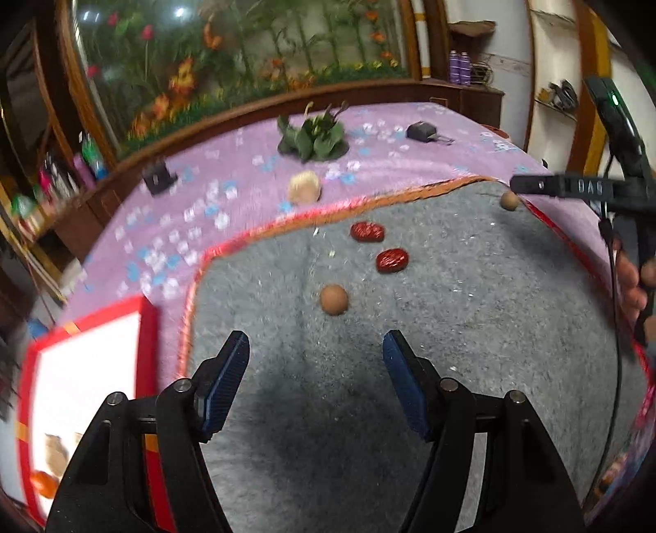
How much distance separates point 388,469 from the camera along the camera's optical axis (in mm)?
105

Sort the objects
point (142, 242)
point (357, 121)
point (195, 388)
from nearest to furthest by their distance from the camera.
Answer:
point (195, 388), point (142, 242), point (357, 121)

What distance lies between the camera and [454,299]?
172 mm

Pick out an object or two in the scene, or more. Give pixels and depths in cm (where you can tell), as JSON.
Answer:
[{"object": "red-rimmed white tray", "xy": [82, 369]}, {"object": "round brown fruit", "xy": [334, 299], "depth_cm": 17.3}, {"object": "small black box", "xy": [156, 178], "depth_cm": 41.7}, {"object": "grey mat", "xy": [471, 328], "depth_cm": 15.4}]

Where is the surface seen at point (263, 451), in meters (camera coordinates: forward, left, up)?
(0.123, 0.032, -0.111)

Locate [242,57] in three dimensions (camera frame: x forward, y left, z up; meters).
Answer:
(0.900, 0.368, 1.061)

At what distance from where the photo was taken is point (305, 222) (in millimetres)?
253

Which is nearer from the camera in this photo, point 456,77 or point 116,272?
point 116,272

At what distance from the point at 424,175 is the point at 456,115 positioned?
364 mm

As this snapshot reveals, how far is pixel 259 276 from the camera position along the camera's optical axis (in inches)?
8.70

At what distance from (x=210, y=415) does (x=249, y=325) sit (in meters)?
0.13

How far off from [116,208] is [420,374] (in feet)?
5.35

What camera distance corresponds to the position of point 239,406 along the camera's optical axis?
145 mm

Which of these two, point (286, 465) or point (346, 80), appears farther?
point (346, 80)

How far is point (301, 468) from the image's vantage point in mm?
113

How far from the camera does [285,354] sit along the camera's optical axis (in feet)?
0.55

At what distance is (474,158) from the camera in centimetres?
32.0

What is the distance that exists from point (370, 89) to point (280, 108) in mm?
484
